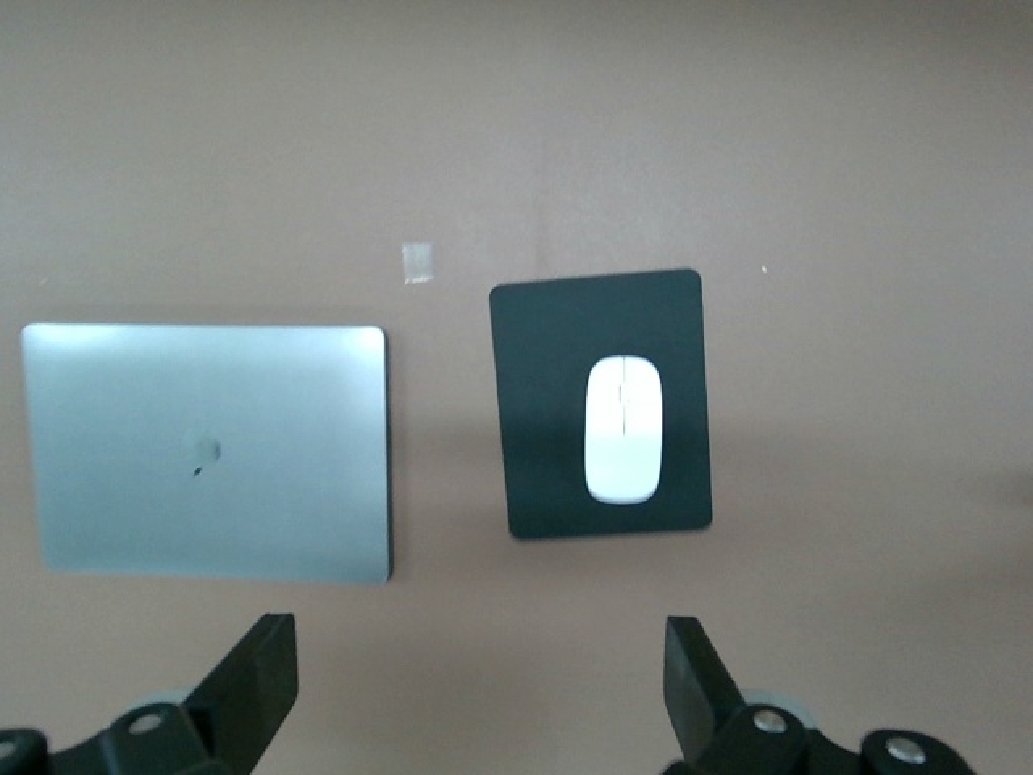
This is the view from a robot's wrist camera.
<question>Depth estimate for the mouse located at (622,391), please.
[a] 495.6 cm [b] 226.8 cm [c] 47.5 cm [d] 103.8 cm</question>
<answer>c</answer>
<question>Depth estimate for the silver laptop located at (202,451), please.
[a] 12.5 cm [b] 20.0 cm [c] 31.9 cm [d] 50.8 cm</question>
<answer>d</answer>
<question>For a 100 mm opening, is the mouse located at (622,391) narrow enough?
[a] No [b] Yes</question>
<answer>b</answer>
